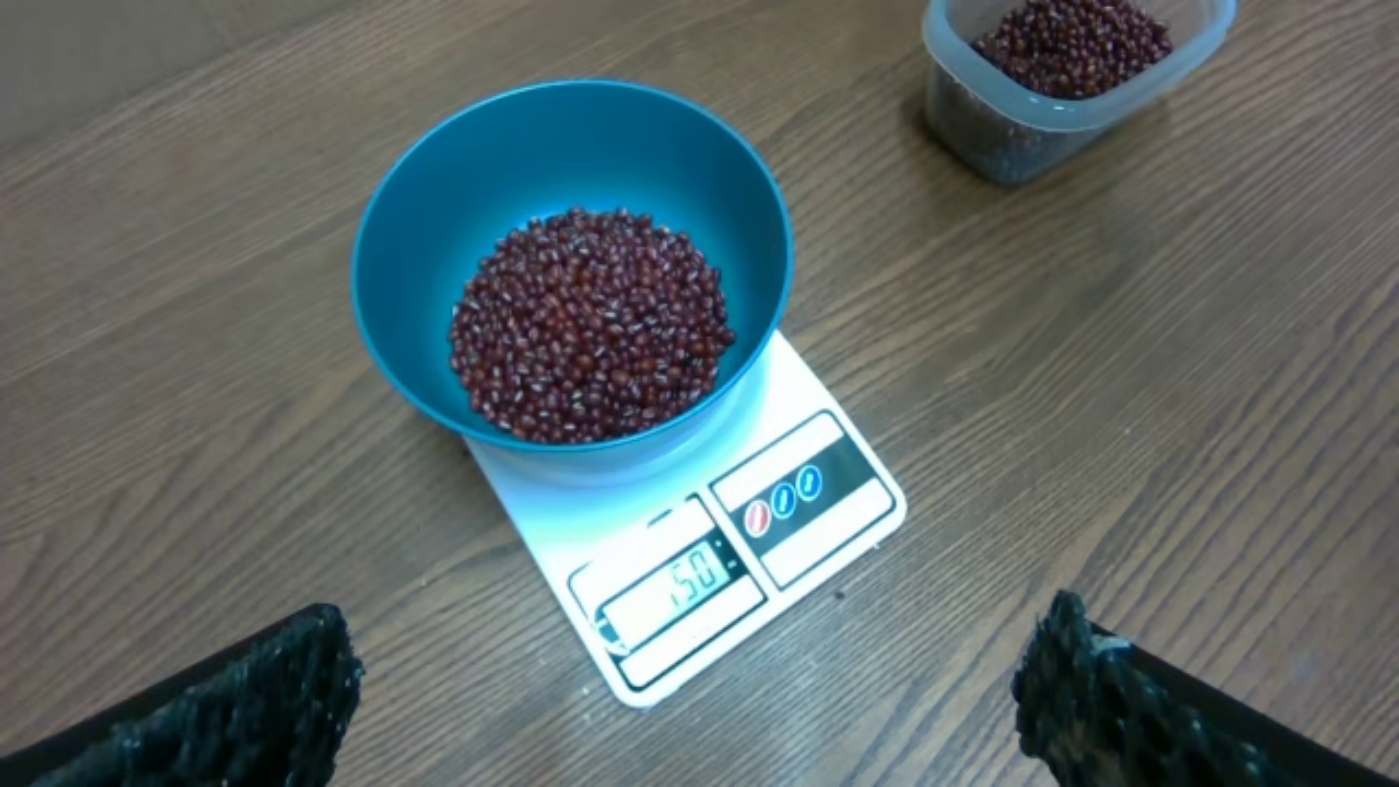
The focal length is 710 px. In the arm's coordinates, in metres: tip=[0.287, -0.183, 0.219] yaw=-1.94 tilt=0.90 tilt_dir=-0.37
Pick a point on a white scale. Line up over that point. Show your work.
White scale: at (687, 536)
Going straight down, the gripper lands at: (691, 706)
Offset right in the picture ~ -0.004 m
Offset up in the picture ~ 0.067 m
Picture right, in the arm's axes = (cos(yaw), sin(yaw)) = (cos(-1.94), sin(-1.94)) = (-0.361, -0.933)
Picture up, in the arm's axes = (-sin(yaw), cos(yaw)) = (0.933, -0.361)
Move = offset right * picture right + offset up * picture up = -0.004 * (-0.361, -0.933) + 0.067 * (0.933, -0.361) = (0.064, -0.020) m
Target = tip + move = (0.287, -0.183) + (0.064, -0.020) = (0.351, -0.203) m
Distance to move = sqrt(0.064**2 + (-0.020)**2) = 0.067 m
Already lined up (within 0.02 m)? 0.067 >= 0.02, so no
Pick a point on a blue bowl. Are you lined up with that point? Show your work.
Blue bowl: at (595, 143)
Going straight down, the gripper lands at: (691, 706)
Offset right in the picture ~ -0.049 m
Offset up in the picture ~ 0.231 m
Picture right, in the arm's axes = (cos(yaw), sin(yaw)) = (cos(-1.94), sin(-1.94)) = (-0.361, -0.933)
Picture up, in the arm's axes = (-sin(yaw), cos(yaw)) = (0.933, -0.361)
Move = offset right * picture right + offset up * picture up = -0.049 * (-0.361, -0.933) + 0.231 * (0.933, -0.361) = (0.233, -0.038) m
Target = tip + move = (0.287, -0.183) + (0.233, -0.038) = (0.520, -0.221) m
Distance to move = sqrt(0.233**2 + (-0.038)**2) = 0.236 m
Lined up (within 0.02 m)? 0.236 >= 0.02, so no
